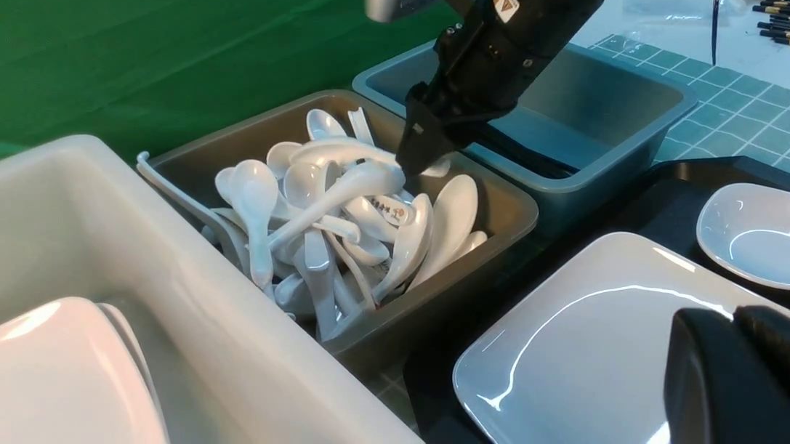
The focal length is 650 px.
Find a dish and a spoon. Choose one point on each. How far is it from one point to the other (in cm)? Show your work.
Dish: at (775, 234), depth ≈ 60.1 cm
Spoon: at (414, 235), depth ≈ 53.6 cm
Difference in the image plane ≈ 32.4 cm
Depth difference = 60.1 - 53.6 = 6.5 cm
Total distance = √(difference in the image plane² + depth difference²) = √(32.4² + 6.5²) = 33.0 cm
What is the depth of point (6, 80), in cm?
49.4
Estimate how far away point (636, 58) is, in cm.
91.7
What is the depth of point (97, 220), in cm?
52.6
